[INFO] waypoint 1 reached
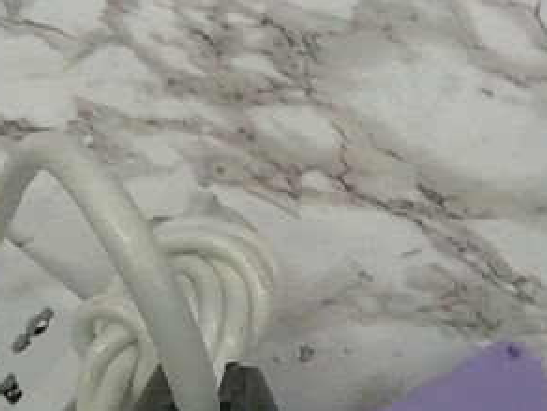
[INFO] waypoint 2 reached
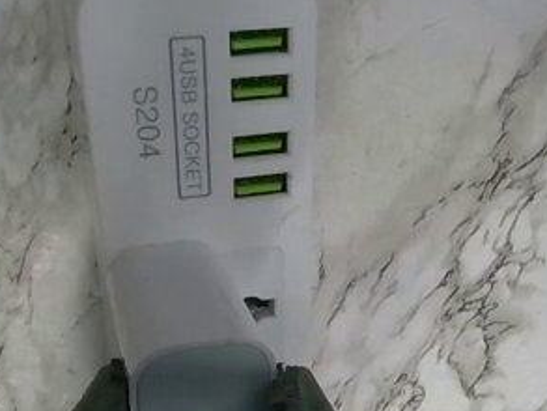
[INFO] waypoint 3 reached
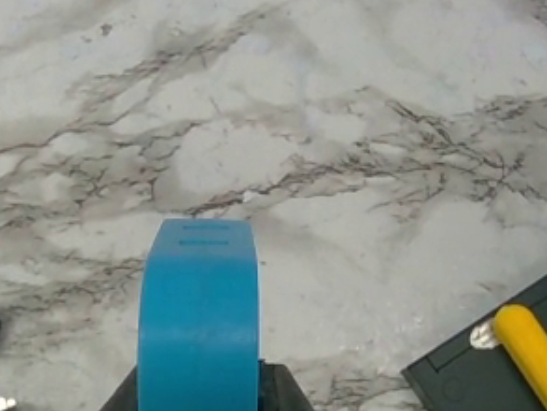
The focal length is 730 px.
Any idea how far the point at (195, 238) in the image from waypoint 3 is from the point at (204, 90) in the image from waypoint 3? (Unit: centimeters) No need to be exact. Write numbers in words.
thirty-two centimetres

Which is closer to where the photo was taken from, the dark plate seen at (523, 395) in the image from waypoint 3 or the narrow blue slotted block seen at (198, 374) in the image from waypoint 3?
the narrow blue slotted block

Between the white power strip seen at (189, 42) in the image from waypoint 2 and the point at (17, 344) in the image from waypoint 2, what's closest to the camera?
the white power strip seen at (189, 42) in the image from waypoint 2

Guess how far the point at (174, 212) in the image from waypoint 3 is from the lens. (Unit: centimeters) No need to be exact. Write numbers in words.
forty centimetres

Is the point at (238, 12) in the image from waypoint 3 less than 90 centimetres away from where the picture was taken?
yes

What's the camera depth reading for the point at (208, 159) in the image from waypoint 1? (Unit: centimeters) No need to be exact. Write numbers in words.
thirty-four centimetres

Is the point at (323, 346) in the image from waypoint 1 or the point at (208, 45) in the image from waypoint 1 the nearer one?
the point at (323, 346) in the image from waypoint 1

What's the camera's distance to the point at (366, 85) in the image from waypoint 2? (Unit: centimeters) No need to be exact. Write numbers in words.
twenty centimetres

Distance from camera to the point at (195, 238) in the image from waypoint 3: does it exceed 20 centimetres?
no

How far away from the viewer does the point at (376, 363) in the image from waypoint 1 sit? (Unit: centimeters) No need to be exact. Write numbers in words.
thirty-one centimetres

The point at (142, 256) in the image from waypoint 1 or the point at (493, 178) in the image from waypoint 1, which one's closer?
the point at (142, 256) in the image from waypoint 1

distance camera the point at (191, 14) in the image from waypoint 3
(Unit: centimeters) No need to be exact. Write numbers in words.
forty-four centimetres

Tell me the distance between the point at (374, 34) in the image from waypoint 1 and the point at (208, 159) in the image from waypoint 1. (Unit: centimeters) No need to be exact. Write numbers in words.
ten centimetres

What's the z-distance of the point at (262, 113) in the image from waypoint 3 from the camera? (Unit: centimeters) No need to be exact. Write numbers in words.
forty-two centimetres

